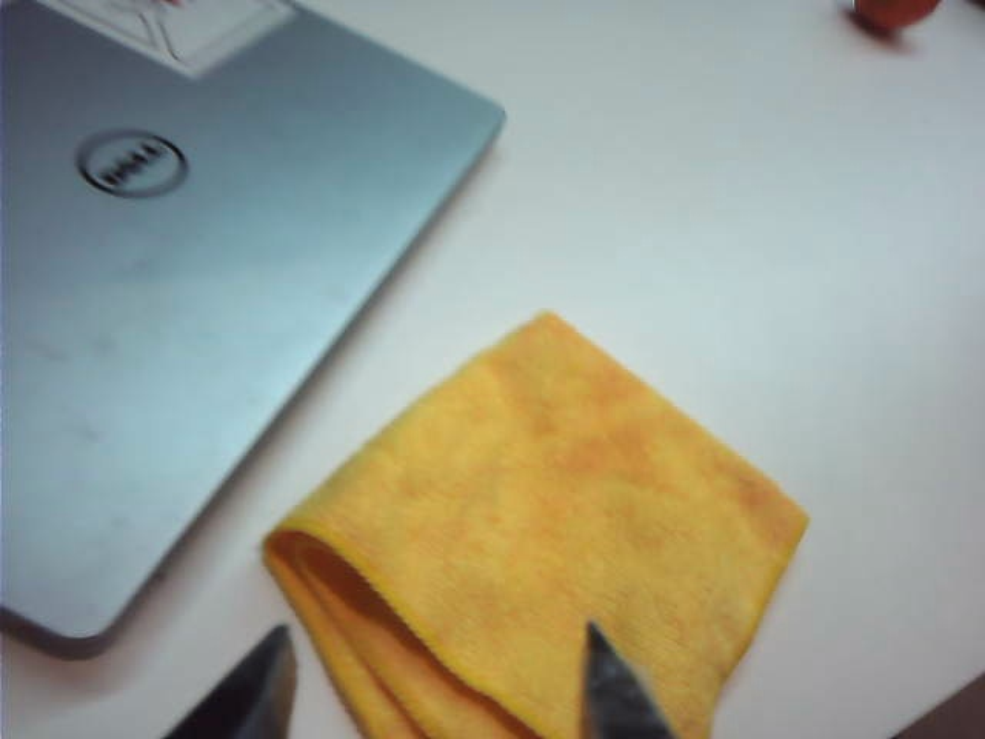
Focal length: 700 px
Q1. Coming at the white sticker at (190, 34) from the side nearest the gripper: is that from the left or right in the image? Answer in JSON.
A1. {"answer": "right"}

Q2. If a tool sits on the right side of the laptop at (203, 222) in the camera's view and pushes it sideways, will the laptop at (203, 222) move away from the gripper? Answer in JSON.
A2. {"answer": "yes"}

Q3. Panning which way, right or left, would be a mistake if you want the laptop at (203, 222) centred in the shot? Answer in JSON.
A3. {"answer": "right"}

